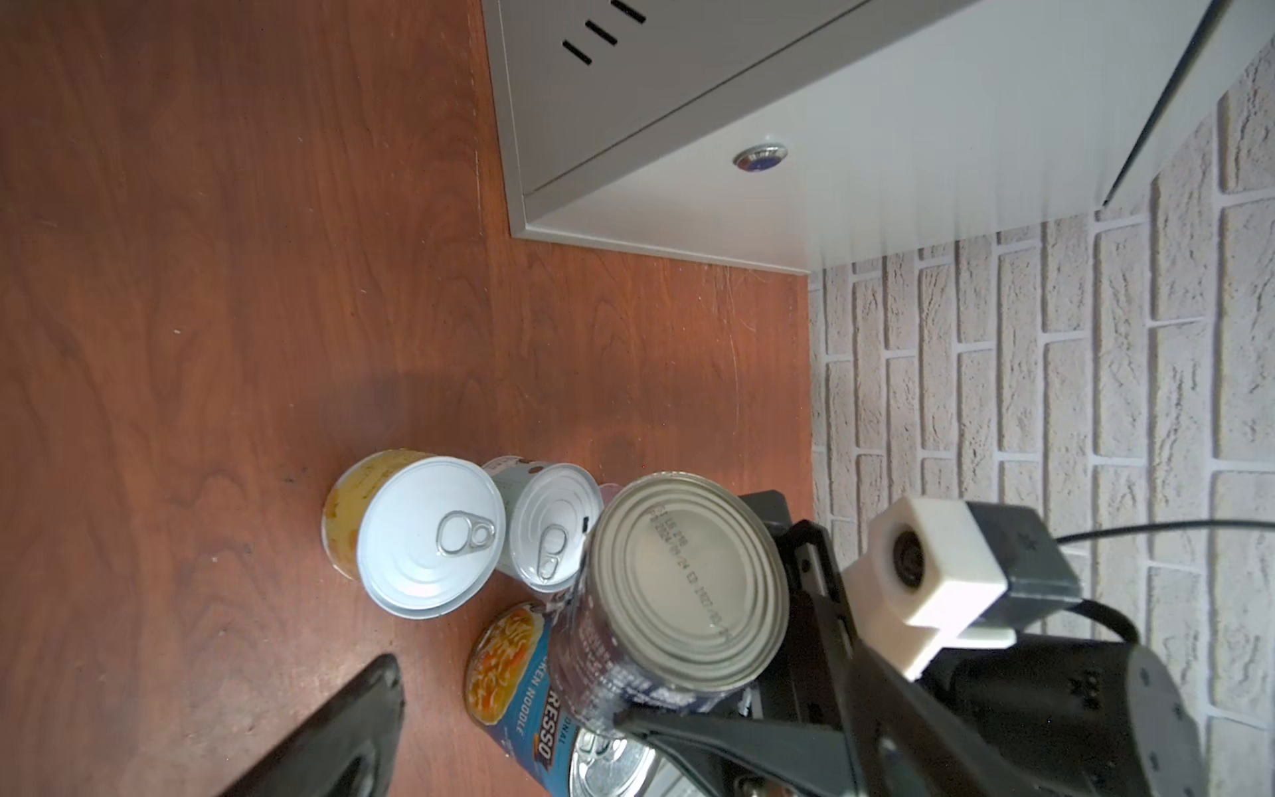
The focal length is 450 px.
Question: will need to grip the dark can at (x=670, y=626), how wide is it
Answer: Approximately 7 centimetres.

